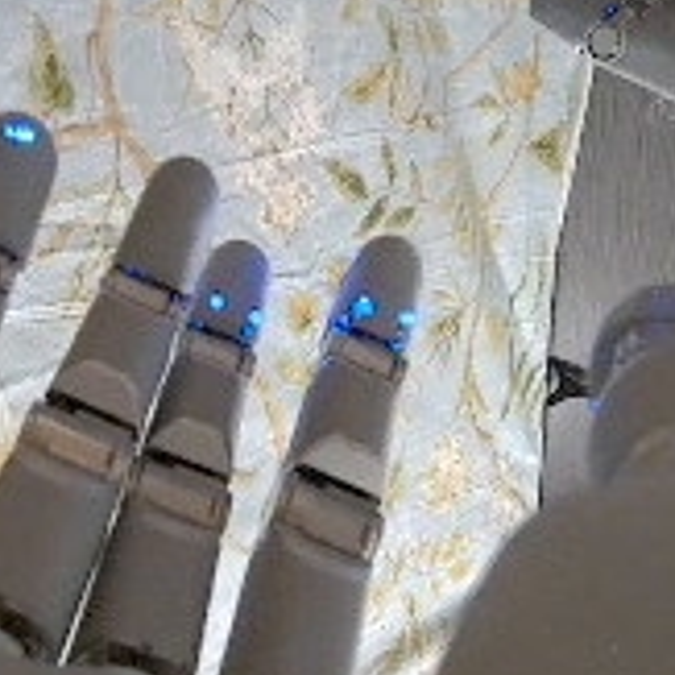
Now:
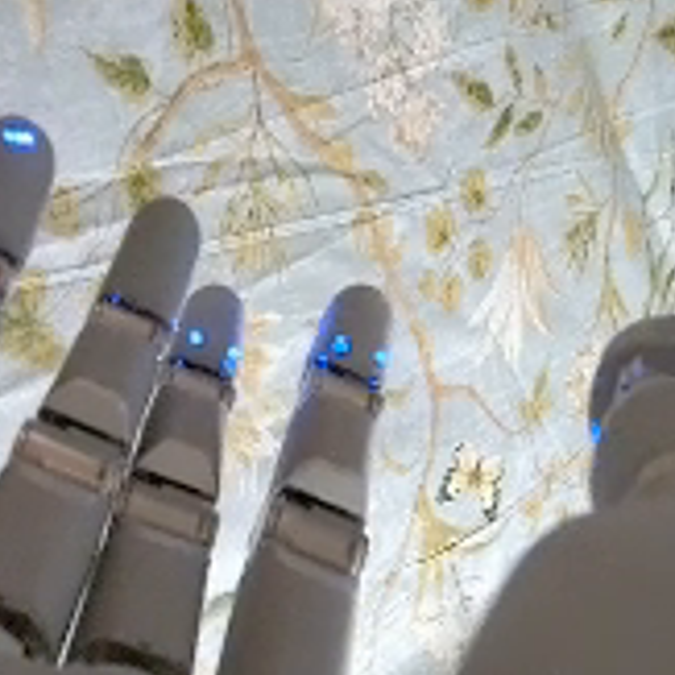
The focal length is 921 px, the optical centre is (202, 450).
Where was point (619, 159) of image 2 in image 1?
[487, 260]
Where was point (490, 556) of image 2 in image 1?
hidden
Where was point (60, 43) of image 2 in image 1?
out of view
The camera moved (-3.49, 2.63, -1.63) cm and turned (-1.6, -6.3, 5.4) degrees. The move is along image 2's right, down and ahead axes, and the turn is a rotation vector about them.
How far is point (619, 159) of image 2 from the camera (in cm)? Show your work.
Match in image 1: (487, 260)
Lens distortion: small, but non-square pixels can throw off triangulation
Depth ≈ 78.6 cm
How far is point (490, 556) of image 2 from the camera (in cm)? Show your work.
Match in image 1: hidden, so can't triangulate
Depth ≈ 73.2 cm
